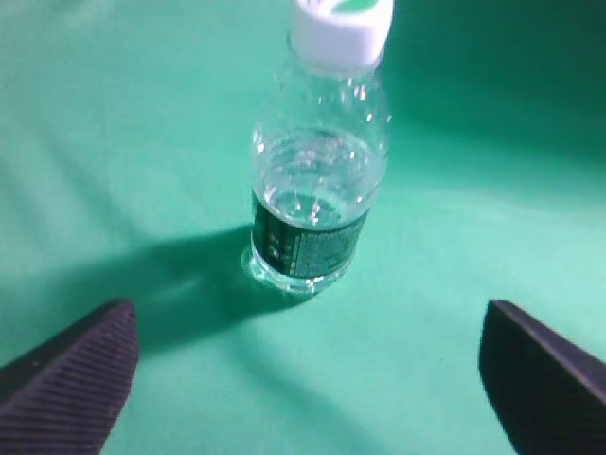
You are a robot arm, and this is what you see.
Input: Find the green desk. Give the pixel, then the depth in mm.
Output: (454, 237), 330 mm
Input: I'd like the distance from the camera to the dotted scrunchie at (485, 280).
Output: I can't answer that: there isn't a dotted scrunchie in the photo.
